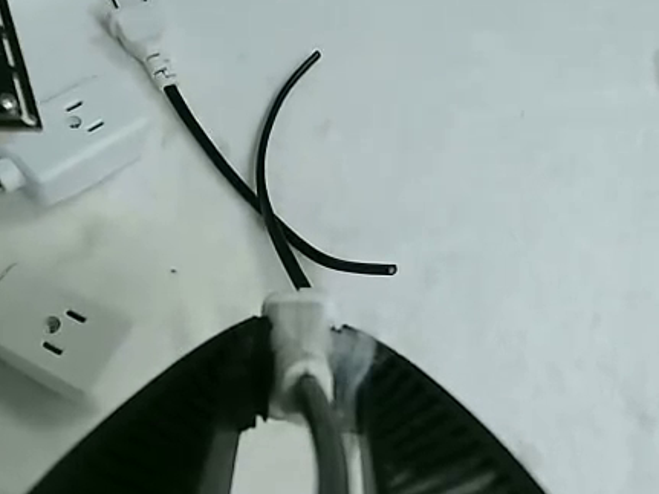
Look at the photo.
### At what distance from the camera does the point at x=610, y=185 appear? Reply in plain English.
From the lens, the point at x=610, y=185 is about 30.1 cm away.

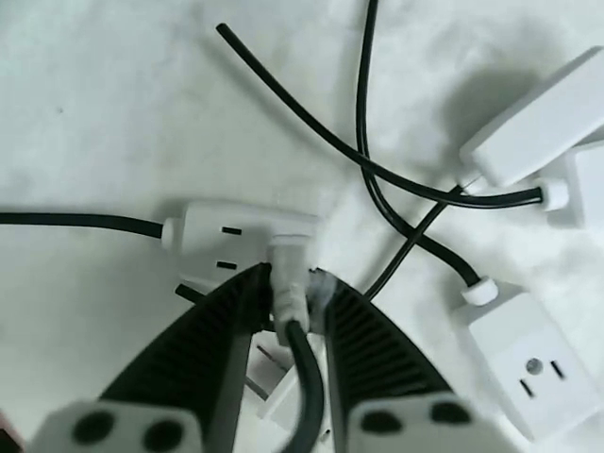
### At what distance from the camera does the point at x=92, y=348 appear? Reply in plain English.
From the lens, the point at x=92, y=348 is about 16.2 cm away.

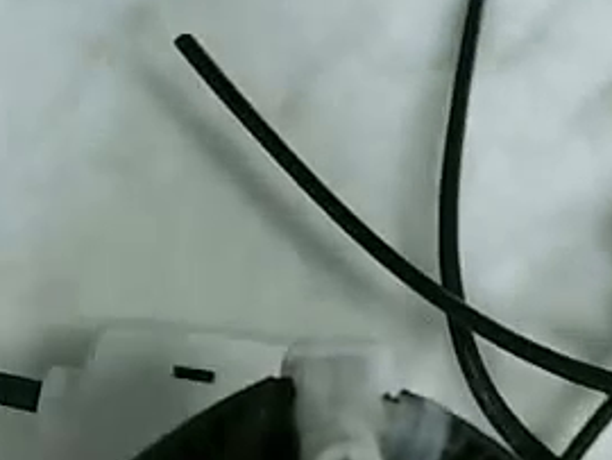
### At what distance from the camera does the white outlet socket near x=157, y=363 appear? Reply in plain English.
From the lens, the white outlet socket near x=157, y=363 is about 18.1 cm away.

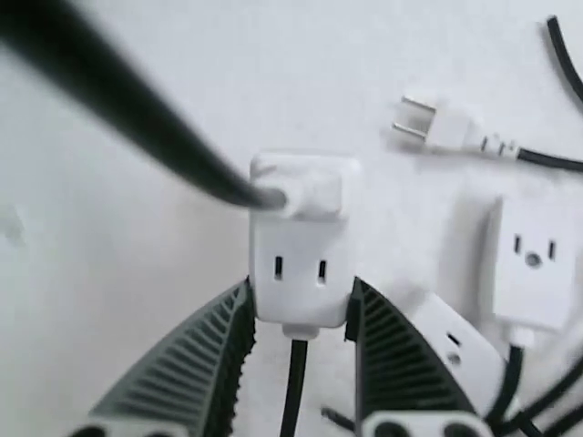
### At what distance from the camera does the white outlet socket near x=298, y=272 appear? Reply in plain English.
From the lens, the white outlet socket near x=298, y=272 is about 11.8 cm away.

